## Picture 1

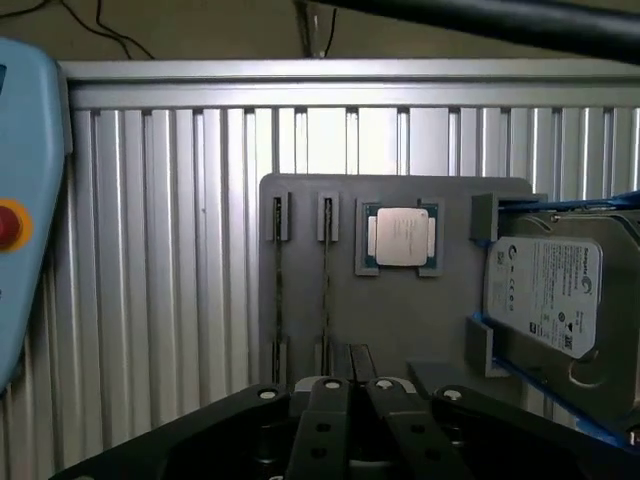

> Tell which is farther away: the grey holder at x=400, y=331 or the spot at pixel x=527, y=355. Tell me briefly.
The grey holder at x=400, y=331 is the farther one.
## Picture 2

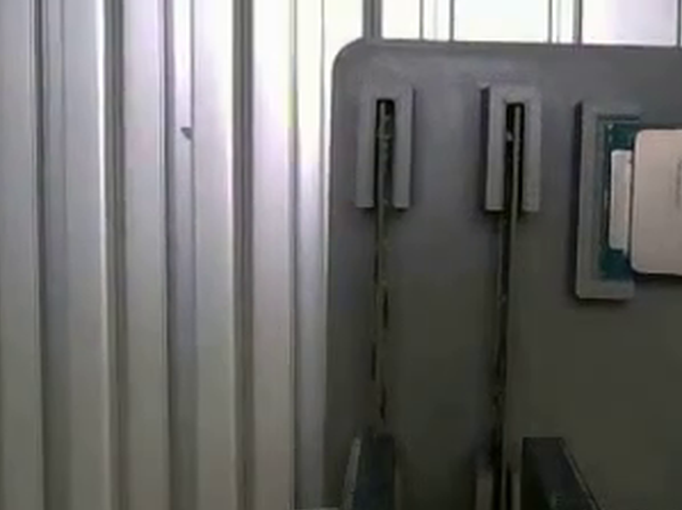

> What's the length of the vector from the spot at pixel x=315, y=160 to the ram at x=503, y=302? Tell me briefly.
Just about 7.2 centimeters.
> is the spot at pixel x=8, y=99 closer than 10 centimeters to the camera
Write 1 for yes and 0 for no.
0
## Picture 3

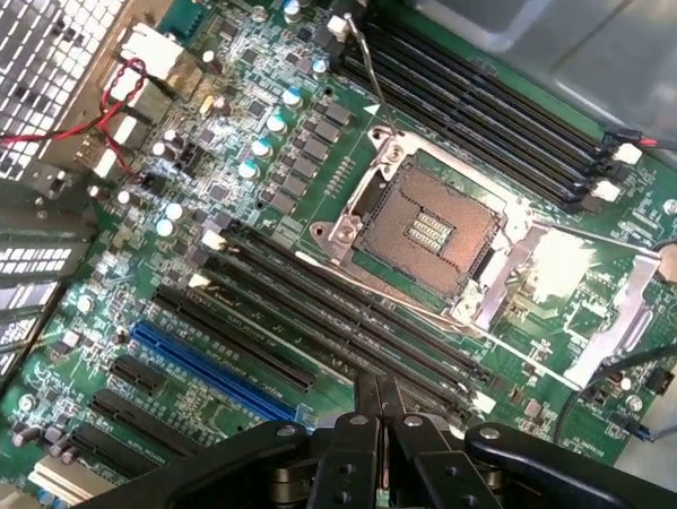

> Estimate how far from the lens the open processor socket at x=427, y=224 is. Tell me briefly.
Close to 22.3 centimeters.
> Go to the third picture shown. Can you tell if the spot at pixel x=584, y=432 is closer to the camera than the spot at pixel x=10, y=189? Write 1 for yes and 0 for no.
0
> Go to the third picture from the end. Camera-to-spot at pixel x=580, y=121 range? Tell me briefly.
30.5 centimeters or so.
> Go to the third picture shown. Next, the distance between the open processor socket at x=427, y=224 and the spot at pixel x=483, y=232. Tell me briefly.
Estimated: 2.8 centimeters.
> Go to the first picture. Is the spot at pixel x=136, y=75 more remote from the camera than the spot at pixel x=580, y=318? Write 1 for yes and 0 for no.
1
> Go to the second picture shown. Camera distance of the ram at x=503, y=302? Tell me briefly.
Looks like 27.0 centimeters.
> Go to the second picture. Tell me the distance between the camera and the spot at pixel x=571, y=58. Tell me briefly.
Looks like 26.4 centimeters.
